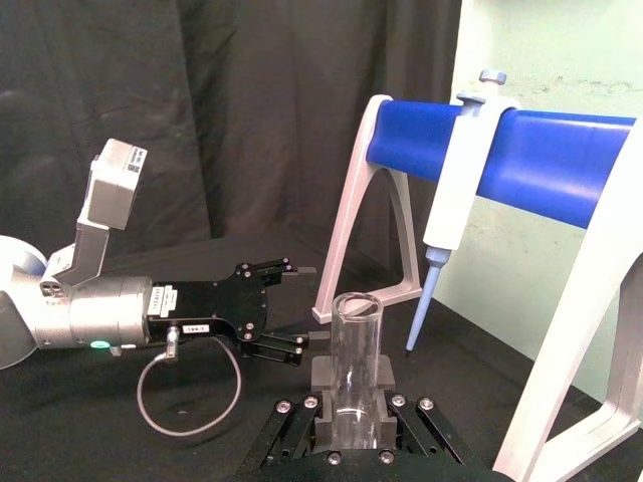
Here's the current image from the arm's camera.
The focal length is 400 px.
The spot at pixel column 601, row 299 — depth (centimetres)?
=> 23.3
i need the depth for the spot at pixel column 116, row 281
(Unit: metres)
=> 0.318
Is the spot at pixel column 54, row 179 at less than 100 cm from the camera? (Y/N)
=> Y.
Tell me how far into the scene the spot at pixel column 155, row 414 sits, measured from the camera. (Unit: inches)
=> 14.4
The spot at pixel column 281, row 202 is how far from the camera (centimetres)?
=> 81.1
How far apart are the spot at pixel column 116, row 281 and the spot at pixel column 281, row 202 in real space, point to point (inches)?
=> 20.2
